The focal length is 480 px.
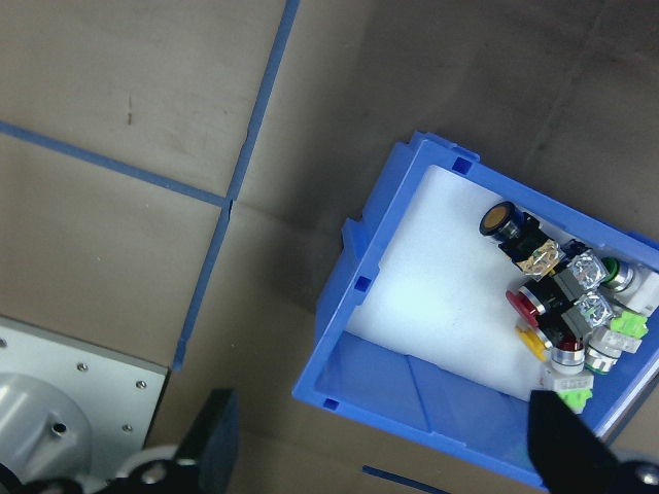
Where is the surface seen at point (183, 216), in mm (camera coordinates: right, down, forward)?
(-137, -28, 435)

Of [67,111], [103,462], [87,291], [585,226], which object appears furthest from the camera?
[103,462]

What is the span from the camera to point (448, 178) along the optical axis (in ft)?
1.34

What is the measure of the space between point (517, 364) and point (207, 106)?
376mm

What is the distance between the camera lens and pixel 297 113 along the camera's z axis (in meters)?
0.41

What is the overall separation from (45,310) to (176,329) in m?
0.13

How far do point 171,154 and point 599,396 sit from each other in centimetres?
43.0

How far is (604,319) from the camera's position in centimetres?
40.2

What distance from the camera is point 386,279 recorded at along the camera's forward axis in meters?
0.44

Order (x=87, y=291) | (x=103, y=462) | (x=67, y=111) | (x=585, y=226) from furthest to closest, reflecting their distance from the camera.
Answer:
(x=103, y=462)
(x=87, y=291)
(x=67, y=111)
(x=585, y=226)

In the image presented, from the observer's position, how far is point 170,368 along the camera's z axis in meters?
0.49

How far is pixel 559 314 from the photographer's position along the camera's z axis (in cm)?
41.0

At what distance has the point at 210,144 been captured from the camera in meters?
0.41

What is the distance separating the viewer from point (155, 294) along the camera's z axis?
18.15 inches

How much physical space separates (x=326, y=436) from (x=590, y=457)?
0.45 meters

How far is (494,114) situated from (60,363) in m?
0.48

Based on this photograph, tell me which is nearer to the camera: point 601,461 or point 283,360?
point 601,461

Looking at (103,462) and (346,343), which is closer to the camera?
(346,343)

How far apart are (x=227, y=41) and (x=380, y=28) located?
0.409 ft

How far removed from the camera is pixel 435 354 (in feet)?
1.51

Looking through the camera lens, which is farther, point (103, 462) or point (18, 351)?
point (103, 462)

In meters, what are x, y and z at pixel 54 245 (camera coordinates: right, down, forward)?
(-0.260, -0.002, 0.443)

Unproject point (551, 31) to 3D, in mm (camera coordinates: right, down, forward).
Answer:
(177, -176, 386)
